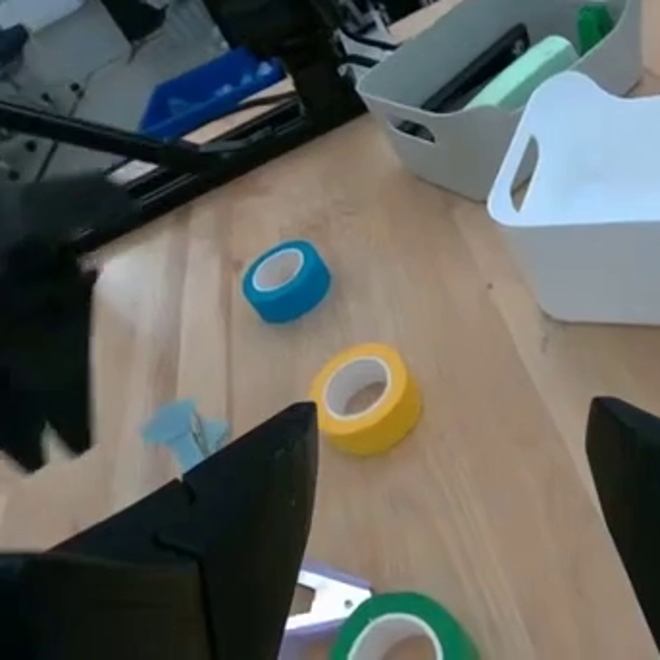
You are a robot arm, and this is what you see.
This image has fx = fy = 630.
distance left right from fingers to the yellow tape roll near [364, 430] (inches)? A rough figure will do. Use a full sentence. The side offset from the fingertips to the yellow tape roll near [364, 430] works out to 1in left.
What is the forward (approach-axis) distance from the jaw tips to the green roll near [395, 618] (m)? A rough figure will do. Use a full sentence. The approach-axis offset between the TCP and the green roll near [395, 618] is 0.10m.
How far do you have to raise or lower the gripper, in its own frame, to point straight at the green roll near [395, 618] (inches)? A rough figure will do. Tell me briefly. Go 6in down.
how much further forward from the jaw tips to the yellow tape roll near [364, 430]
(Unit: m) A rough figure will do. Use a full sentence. The fingertips would draw level with the yellow tape roll near [364, 430] after a forward move of 0.20m.
